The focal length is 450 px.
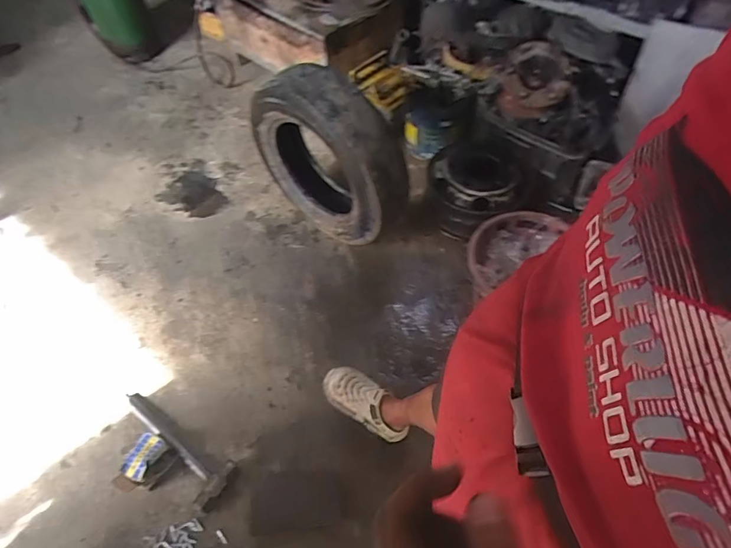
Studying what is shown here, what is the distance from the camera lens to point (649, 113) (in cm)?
183.7

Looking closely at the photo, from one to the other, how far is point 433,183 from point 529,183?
0.389 m

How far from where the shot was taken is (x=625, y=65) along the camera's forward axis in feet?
5.919

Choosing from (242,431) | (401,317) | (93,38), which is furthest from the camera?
(93,38)

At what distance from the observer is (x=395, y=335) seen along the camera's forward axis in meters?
1.575

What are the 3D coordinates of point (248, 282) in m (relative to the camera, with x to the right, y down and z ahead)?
(-0.433, 0.032, 1.662)

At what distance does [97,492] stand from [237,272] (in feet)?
2.624

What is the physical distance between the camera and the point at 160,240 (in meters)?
1.754

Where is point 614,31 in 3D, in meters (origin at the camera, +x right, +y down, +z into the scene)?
(1.003, -0.977, 1.803)

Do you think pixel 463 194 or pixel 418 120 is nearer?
pixel 463 194

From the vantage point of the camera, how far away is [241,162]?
1979 mm

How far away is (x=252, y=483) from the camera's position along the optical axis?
128.4 cm

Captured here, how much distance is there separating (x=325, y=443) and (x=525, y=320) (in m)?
1.168

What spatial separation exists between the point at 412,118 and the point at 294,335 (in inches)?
40.46

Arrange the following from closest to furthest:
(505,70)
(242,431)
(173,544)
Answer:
(173,544) → (242,431) → (505,70)

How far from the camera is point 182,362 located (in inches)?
58.80

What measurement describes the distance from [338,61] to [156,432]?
1768mm

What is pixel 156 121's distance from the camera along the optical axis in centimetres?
206.0

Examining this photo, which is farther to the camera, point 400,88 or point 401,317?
point 400,88

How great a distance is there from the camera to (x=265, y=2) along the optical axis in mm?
1925

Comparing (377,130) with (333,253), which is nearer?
(377,130)

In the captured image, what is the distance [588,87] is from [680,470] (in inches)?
77.02

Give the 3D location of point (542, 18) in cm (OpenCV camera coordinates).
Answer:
(78.1, -112.7, 197.0)
